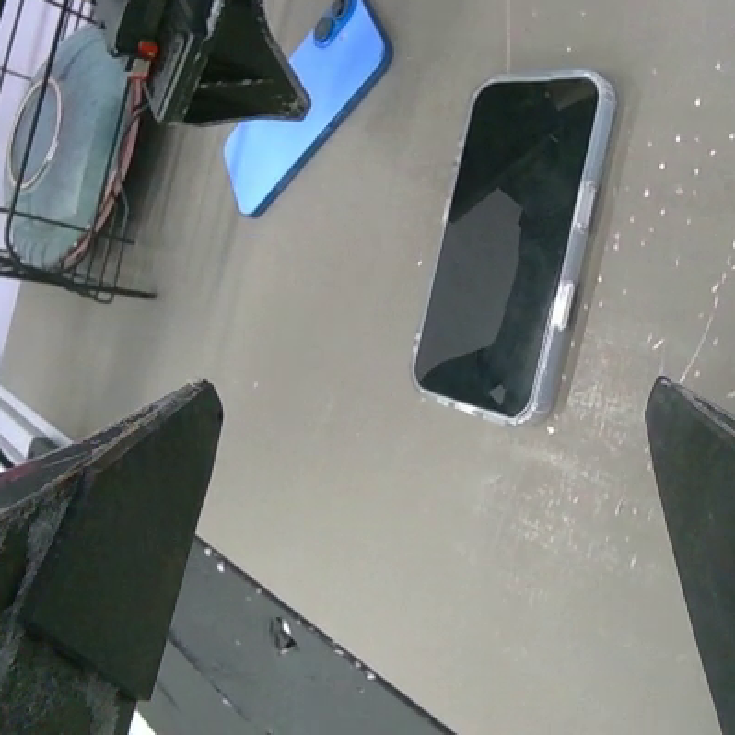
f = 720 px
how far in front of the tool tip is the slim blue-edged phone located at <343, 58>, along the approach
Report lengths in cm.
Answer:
roughly 29.7 centimeters
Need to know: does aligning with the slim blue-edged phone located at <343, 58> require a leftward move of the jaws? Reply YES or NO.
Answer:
YES
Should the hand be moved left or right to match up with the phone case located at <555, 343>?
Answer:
right
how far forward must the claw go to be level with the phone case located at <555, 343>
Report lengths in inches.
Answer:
roughly 3.6 inches
